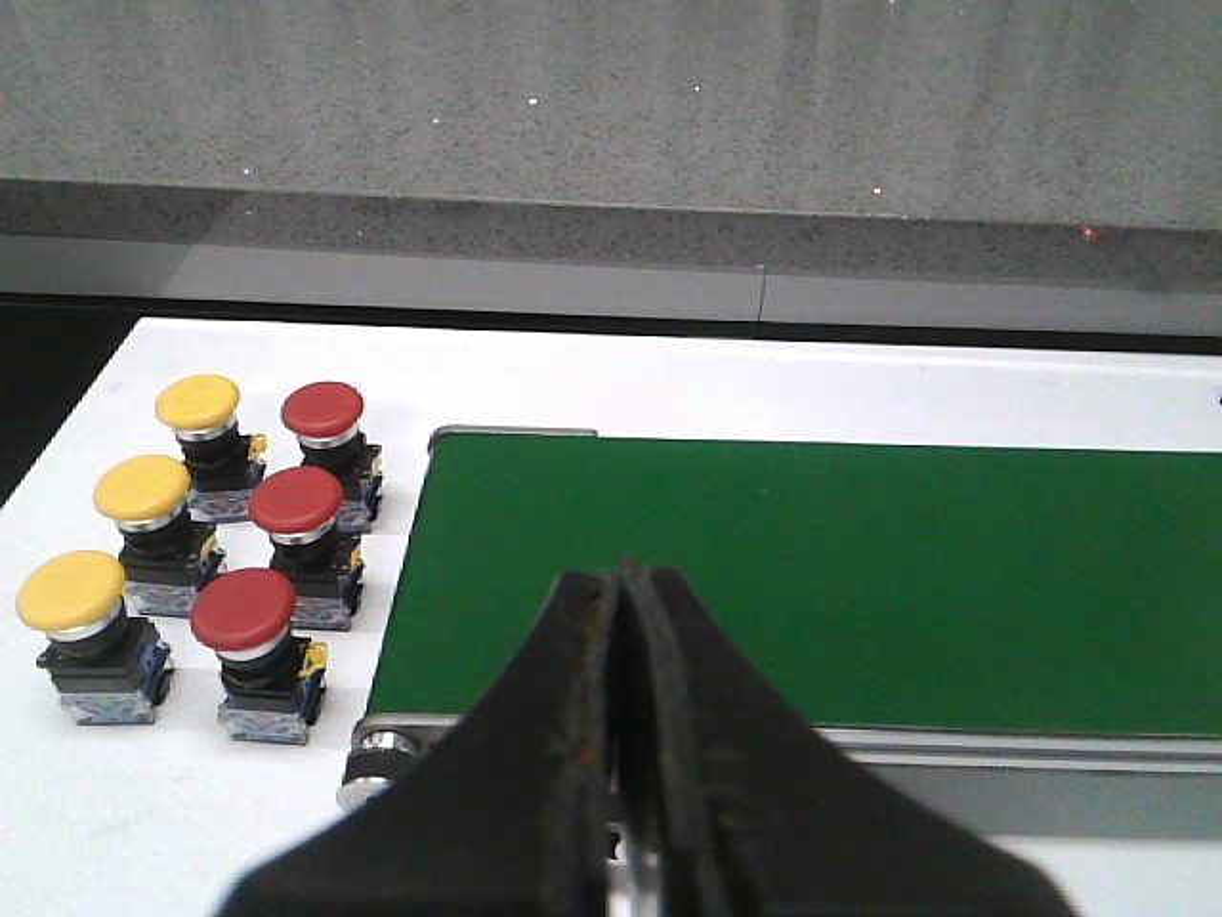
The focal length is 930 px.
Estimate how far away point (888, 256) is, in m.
0.577
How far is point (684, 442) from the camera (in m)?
0.439
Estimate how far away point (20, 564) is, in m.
0.468
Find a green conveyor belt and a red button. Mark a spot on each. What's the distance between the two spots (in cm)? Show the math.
Green conveyor belt: pixel (930, 587), depth: about 37.5 cm
Red button: pixel (243, 606), depth: about 35.6 cm
Offset in the image plane: about 26.6 cm
Depth offset = 37.5 - 35.6 = 1.9 cm
Straight-line distance = sqrt(offset in the image plane^2 + depth offset^2) = sqrt(26.6^2 + 1.9^2) = 26.7 cm
